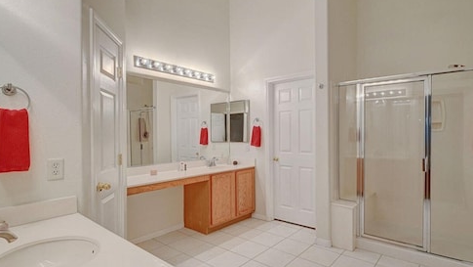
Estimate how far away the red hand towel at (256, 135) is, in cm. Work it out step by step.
Opposite edges: (257, 125), (255, 147)
Actual size ≈ 33.2 cm
Apparent size = √((257 − 255)² + (147 − 125)²) = 22 px
Focal length ≈ 250 px
Depth = focal length × actual size / apparent size = 250 × 33.2 / 22 = 377.3 cm
